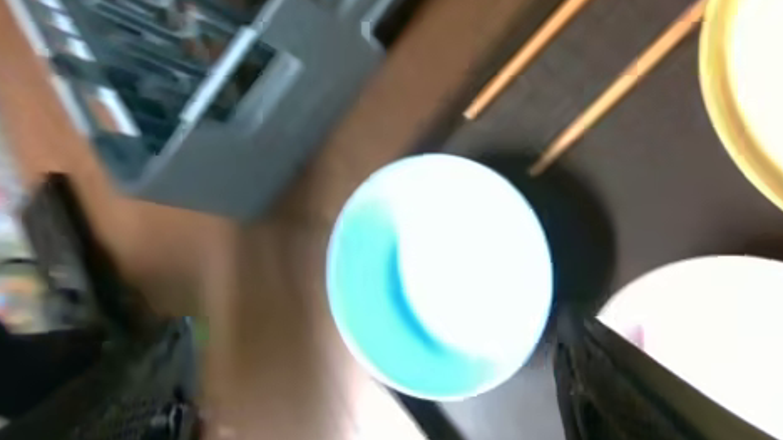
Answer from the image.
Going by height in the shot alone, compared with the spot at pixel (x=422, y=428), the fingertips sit higher.
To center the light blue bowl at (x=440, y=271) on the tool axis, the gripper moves 4.2 cm to the right and 11.7 cm down.
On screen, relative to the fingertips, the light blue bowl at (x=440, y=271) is higher.
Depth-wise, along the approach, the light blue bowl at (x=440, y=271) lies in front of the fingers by 18.6 cm.
